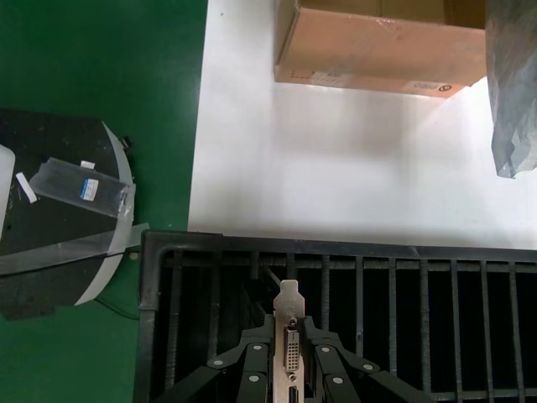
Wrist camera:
Q1. Is it false that the packaging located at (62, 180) sits left of the photo's centre?
A1. no

Q2. Swinging the camera left or right would put the packaging closer to the centre of view. Which is it?
A2. left

